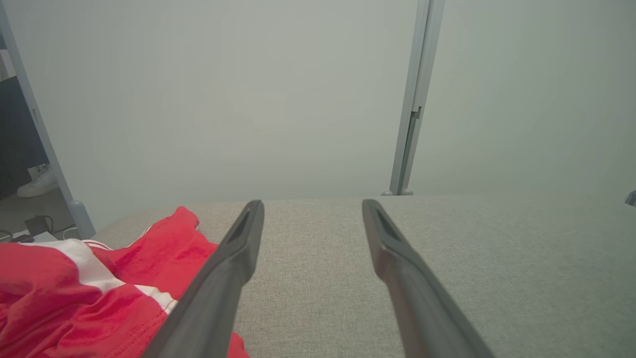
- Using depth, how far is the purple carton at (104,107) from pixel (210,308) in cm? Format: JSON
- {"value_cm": null}
